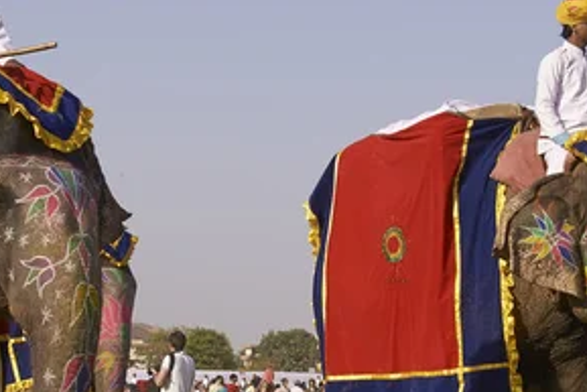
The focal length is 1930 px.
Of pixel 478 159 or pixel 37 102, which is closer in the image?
pixel 37 102

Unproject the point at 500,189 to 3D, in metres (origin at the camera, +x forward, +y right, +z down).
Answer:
(13.36, 1.41, -0.04)

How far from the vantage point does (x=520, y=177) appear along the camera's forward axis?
13071 millimetres

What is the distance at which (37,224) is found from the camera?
893 centimetres

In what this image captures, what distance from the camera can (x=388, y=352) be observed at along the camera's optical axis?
45.0 ft

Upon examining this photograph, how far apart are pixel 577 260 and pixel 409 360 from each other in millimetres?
1549

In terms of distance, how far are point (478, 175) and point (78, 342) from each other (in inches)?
213

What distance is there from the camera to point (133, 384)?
7106 centimetres

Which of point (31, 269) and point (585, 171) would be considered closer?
point (31, 269)

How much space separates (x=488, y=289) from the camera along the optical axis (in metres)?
13.2

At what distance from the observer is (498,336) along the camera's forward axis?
1308 centimetres

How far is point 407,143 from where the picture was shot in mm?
13885

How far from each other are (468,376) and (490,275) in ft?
2.31

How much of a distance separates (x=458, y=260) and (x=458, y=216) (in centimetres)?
32

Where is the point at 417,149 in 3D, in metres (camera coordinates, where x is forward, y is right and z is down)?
(13.75, 0.87, -0.33)

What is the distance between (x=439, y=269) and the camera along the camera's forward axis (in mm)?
13454

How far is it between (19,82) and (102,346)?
21.2 feet

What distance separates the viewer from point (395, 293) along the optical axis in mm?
13704

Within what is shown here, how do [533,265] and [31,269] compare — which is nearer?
[31,269]

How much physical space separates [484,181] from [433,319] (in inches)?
40.1

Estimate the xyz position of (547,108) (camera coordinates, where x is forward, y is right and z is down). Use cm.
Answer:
(1332, 172, -59)
